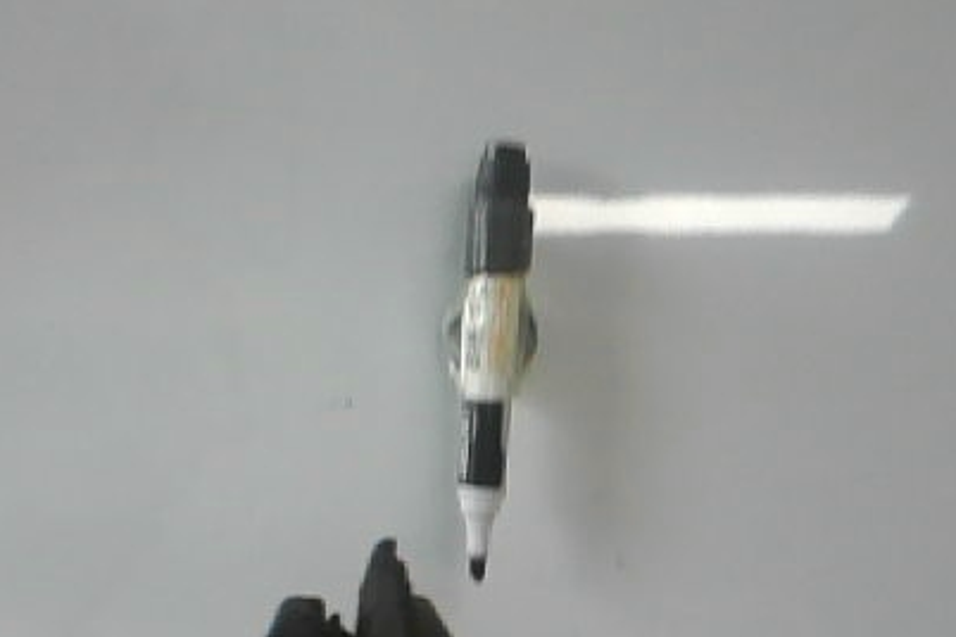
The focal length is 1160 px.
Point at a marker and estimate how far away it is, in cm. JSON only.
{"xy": [498, 248], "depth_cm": 34.9}
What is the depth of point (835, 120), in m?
0.363
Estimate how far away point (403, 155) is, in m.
0.372
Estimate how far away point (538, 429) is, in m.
0.378
